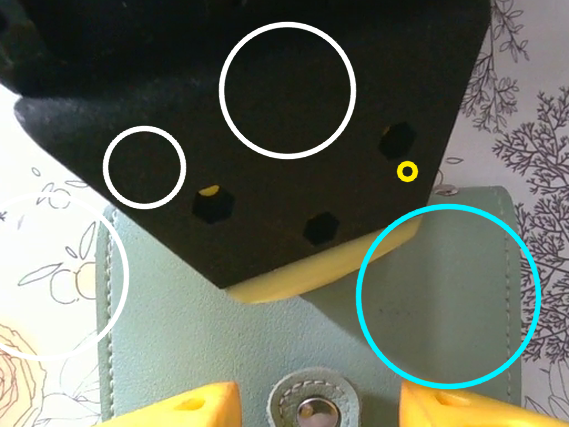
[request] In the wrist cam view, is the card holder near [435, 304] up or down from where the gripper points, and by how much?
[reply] Up by 0.009 metres.
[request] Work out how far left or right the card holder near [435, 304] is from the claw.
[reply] Right by 0.029 metres.
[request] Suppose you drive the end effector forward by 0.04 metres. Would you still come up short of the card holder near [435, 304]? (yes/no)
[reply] No.
